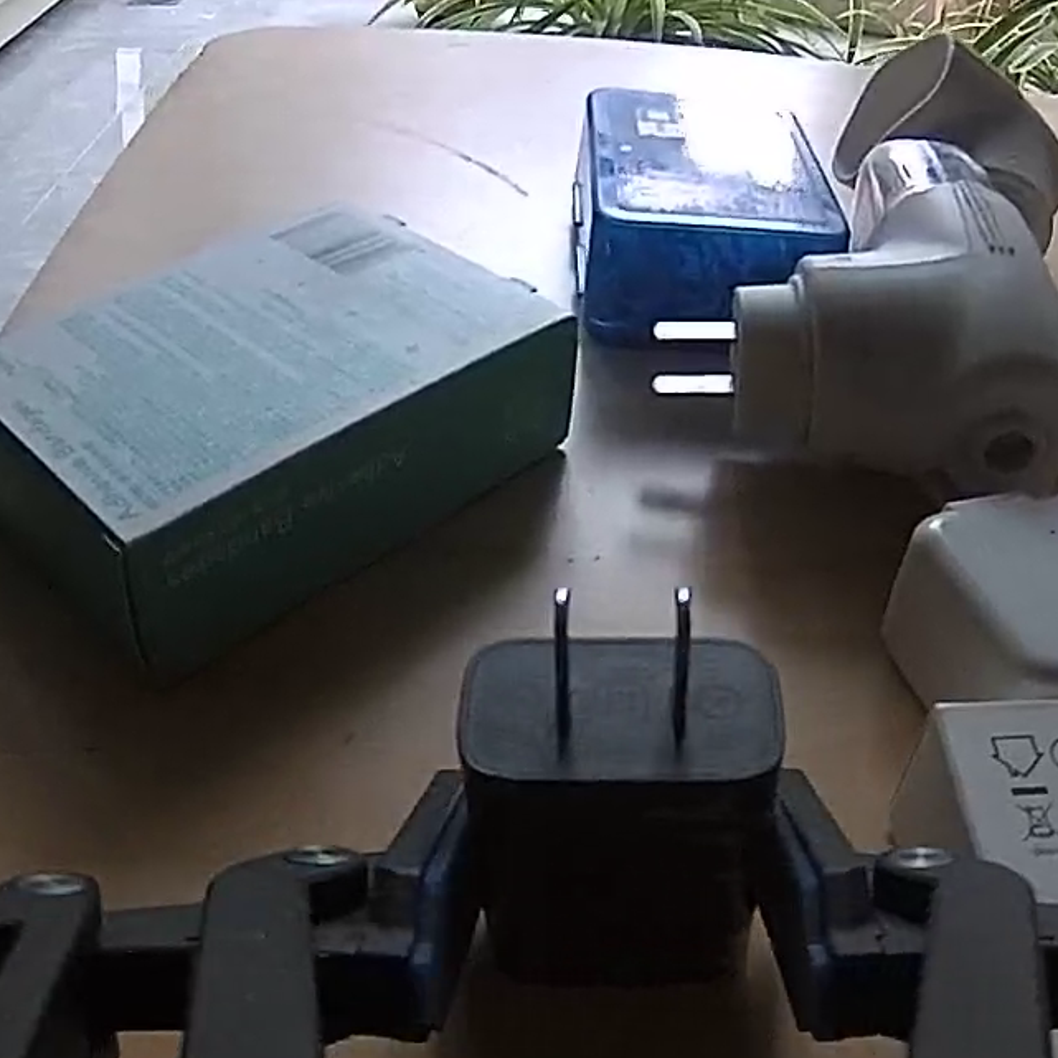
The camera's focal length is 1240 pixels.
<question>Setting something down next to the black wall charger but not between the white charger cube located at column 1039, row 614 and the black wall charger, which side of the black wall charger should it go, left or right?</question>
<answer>left</answer>
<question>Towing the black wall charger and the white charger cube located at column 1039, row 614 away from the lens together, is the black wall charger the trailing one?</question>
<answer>yes</answer>
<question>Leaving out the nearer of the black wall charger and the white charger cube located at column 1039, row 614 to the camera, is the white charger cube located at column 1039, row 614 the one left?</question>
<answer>yes</answer>
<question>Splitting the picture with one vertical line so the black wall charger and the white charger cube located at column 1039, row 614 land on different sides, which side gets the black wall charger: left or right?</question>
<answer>left</answer>
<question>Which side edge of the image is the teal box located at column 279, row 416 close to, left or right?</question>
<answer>left</answer>
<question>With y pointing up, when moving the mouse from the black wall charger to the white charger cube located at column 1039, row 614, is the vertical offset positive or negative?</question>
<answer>positive</answer>
